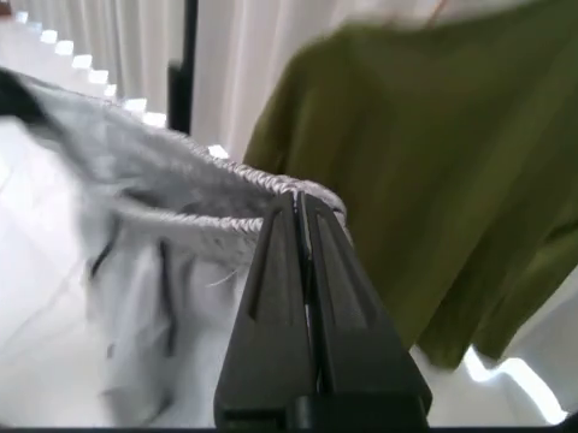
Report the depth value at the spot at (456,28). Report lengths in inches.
It's about 12.0 inches away.
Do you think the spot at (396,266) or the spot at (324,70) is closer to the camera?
That would be the spot at (324,70).
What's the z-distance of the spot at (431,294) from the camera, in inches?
The camera is 19.2 inches from the spot at (431,294).
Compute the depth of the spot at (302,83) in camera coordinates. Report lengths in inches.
It's about 13.4 inches away.
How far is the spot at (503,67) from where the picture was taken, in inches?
That's 12.9 inches.
